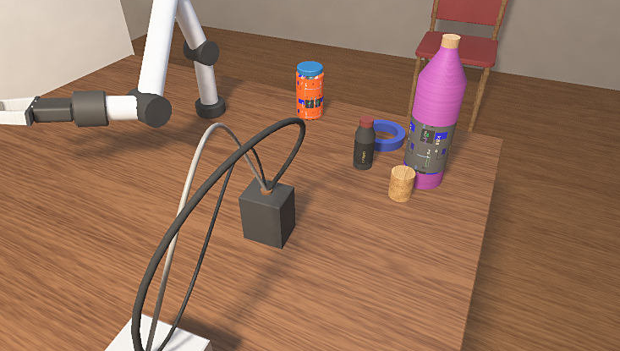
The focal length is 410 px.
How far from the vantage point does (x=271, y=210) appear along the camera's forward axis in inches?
26.52

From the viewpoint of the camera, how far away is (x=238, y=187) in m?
0.864

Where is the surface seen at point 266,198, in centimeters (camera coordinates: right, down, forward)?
(-7.3, 3.8, 68.3)

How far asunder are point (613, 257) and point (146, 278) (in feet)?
6.523

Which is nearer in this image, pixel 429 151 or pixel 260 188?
pixel 260 188

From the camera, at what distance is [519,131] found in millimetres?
2513

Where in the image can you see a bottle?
[436, 114]

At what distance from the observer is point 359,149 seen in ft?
2.887

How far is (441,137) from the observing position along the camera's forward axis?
77.9cm

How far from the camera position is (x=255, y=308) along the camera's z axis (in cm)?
63.4

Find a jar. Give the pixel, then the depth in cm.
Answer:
(310,90), 102.3 cm

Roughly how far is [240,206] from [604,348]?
4.744 ft

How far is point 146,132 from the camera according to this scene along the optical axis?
1.035m

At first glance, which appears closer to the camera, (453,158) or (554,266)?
(453,158)

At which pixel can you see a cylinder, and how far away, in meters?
(401, 183), 0.798 meters

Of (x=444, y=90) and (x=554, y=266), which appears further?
(x=554, y=266)

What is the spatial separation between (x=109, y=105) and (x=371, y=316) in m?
0.581

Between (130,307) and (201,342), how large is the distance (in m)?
0.211

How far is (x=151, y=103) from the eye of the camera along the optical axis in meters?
0.741

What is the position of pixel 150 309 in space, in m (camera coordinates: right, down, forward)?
(-0.248, 0.207, 0.632)
